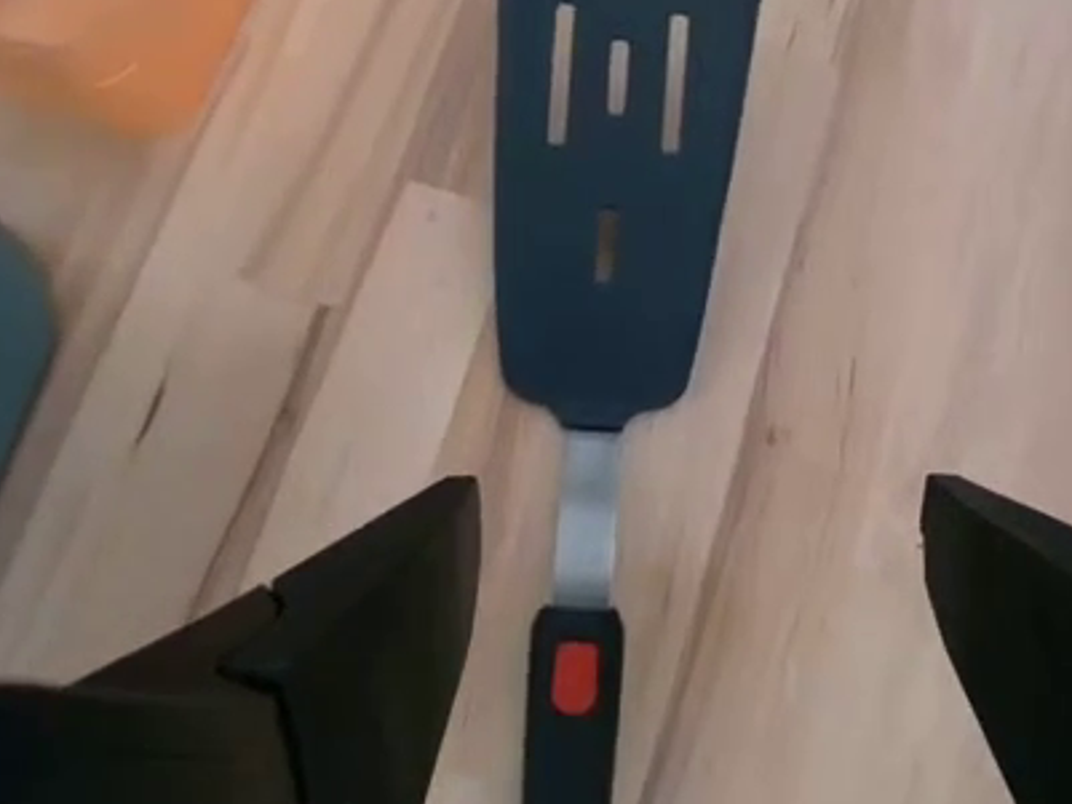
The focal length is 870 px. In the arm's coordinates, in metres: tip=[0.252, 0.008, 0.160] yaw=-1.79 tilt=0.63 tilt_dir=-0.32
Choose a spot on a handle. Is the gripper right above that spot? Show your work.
Handle: at (576, 634)
Spot straight below the gripper: (625, 580)
Offset right in the image ≈ -0.015 m
Offset up in the image ≈ -0.016 m
Image right, in the arm's axes = (cos(yaw), sin(yaw)) = (cos(-1.79), sin(-1.79)) = (-0.217, -0.976)
Image up, in the arm's axes = (-sin(yaw), cos(yaw)) = (0.976, -0.217)
Move = offset right × image right + offset up × image up = -0.015 × (-0.217, -0.976) + (-0.016) × (0.976, -0.217) = (-0.012, 0.018) m
New position = tip + move = (0.252, 0.008) + (-0.012, 0.018) = (0.240, 0.026) m
Length of the move = √((-0.012)² + 0.018²) = 0.022 m
Lined up (within 0.02 m)? 0.022 ≥ 0.02, so no
